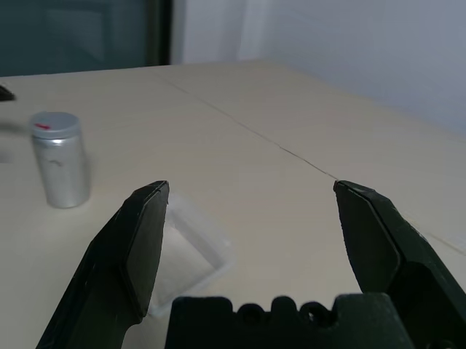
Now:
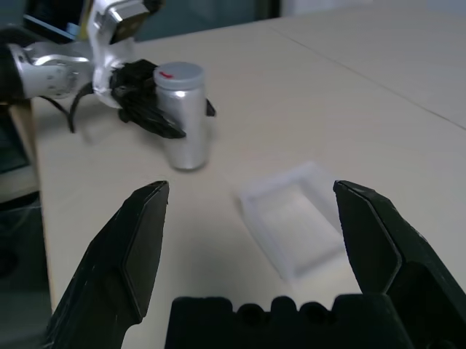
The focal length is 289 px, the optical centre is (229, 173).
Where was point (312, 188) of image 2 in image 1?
[182, 222]
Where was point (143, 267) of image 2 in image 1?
on the gripper
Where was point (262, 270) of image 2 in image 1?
hidden
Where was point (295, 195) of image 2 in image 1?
[168, 230]
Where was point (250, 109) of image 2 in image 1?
[130, 149]
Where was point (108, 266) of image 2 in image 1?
on the gripper
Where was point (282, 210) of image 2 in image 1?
hidden
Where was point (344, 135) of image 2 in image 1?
[215, 172]
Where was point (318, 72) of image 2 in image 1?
[197, 116]
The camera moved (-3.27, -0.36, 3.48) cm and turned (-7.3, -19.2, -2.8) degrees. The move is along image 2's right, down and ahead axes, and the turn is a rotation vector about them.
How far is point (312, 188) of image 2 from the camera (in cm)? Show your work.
In image 1: (182, 222)
Lens distortion: small
Without the rotation = (182, 222) rotated by (7.3, 19.2, 2.8) degrees = (278, 184)
Parallax in x = 278 - 312 = -34 px
Pixels from centre = 278 - 229 = 49 px
Depth = (focal length · move right - pixels from centre · move ahead) / parallax = (289 · (-3.27) - 49 · 3.48) / (-34) = (-945.03 - 170.52) / (-34) = -1115.55 / (-34) = 32.8 cm
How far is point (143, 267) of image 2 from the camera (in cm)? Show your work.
In image 1: it moves with the camera, so can't triangulate
Estimated depth ≈ 8.8 cm
